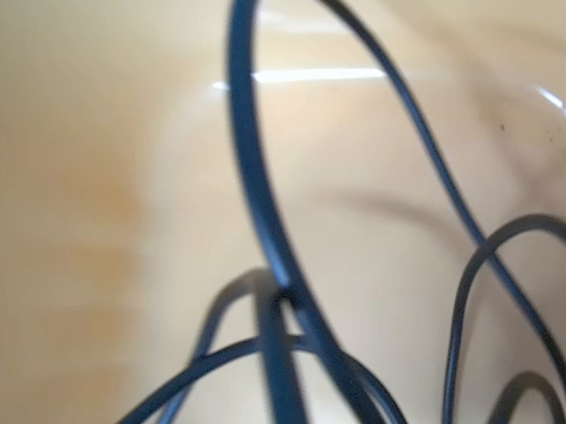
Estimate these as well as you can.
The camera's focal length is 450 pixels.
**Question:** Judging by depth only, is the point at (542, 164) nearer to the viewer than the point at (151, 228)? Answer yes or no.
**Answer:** Yes

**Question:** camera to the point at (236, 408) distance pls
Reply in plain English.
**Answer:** I'd estimate 0.140 m.

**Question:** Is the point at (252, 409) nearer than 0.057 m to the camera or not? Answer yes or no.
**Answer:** No

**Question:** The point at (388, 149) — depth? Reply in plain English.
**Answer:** Roughly 0.131 m.

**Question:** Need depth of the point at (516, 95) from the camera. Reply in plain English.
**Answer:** The camera is 0.117 m from the point at (516, 95).

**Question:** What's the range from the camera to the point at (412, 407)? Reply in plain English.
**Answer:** 0.124 m.

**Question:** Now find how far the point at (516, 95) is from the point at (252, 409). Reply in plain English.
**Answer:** Just about 0.115 m.

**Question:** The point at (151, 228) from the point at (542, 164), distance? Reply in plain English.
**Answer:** approx 0.114 m

